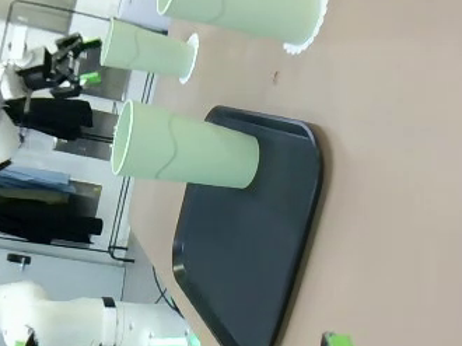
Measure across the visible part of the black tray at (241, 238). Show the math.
Physical size ≈ 26.5 cm
Edge pixels: (213, 334), (273, 116)
Size in pixels = sqrt((273 - 213)^2 + (334 - 116)^2) = 226 px
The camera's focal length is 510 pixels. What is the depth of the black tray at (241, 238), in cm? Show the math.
Depth = focal length * physical size / size in pixels = 510 * 26.5 / 226 = 59.8 cm
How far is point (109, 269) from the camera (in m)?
4.50
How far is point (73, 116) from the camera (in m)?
3.97
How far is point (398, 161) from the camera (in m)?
0.36
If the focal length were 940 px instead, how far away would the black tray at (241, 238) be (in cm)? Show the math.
Depth = focal length * physical size / size in pixels = 940 * 26.5 / 226 = 110.2 cm
